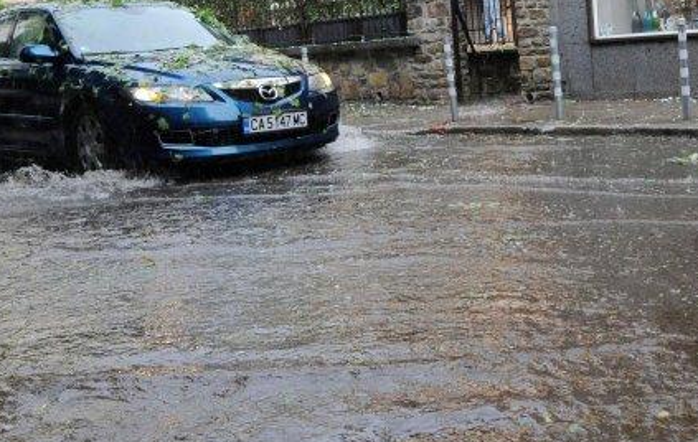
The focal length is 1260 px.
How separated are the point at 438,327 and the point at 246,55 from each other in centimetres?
706

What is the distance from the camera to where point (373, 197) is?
9637 mm

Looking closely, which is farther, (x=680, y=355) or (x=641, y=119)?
(x=641, y=119)

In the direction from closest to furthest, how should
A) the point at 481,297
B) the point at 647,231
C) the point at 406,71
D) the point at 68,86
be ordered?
the point at 481,297, the point at 647,231, the point at 68,86, the point at 406,71

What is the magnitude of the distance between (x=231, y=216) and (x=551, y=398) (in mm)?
5085

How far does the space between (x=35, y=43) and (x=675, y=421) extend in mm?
9744

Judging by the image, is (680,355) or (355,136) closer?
(680,355)

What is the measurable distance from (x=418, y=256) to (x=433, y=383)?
251cm

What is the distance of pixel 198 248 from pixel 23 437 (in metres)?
3.60

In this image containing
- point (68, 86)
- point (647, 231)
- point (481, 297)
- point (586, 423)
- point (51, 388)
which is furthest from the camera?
point (68, 86)

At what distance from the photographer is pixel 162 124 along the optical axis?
11113 mm

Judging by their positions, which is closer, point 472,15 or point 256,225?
point 256,225

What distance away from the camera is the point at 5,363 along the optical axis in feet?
17.7

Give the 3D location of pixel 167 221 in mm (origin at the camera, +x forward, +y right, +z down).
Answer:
(9142, -1318, 6)

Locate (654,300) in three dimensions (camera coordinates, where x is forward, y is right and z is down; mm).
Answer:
(5698, 1392, 365)

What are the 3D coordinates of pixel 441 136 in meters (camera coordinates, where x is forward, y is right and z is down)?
(14.35, 1.06, -0.97)

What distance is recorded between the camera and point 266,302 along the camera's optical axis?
20.2ft

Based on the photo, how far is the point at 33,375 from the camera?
517cm

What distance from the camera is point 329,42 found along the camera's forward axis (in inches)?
801

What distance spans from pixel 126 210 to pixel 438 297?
4513 millimetres

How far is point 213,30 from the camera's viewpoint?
42.5ft

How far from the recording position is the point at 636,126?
12.8 meters

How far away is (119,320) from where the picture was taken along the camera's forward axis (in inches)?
237
